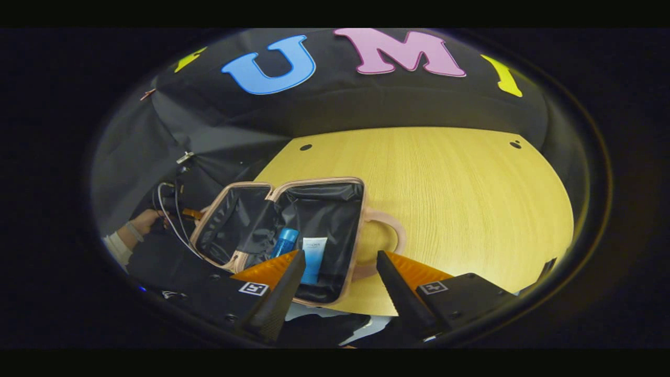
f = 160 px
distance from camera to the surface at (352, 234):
12.2 inches.
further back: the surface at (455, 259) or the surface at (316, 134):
The surface at (316, 134).
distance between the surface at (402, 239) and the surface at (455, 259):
5.0 inches.
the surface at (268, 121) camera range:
22.4 inches.
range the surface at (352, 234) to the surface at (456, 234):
8.9 inches.
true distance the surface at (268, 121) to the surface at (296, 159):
10.1 inches.
